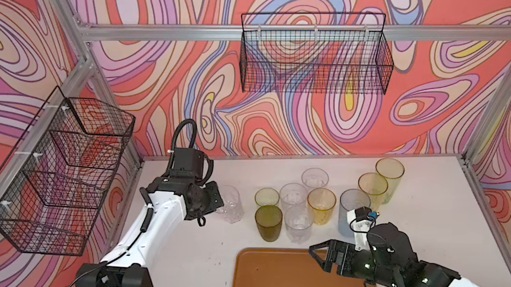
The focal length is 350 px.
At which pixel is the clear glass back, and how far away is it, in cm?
(313, 178), 112.5 cm
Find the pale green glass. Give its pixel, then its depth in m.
(264, 197), 1.038 m
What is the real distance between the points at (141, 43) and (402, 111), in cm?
80.7
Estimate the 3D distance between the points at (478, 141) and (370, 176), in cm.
48.0
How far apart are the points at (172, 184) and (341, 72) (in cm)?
63.7
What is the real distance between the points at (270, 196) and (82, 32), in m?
0.65
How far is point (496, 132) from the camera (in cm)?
112.5
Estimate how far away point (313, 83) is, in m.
1.06
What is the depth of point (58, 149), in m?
0.79
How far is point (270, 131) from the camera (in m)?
1.19
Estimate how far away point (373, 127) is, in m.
1.18
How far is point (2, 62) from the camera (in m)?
0.68
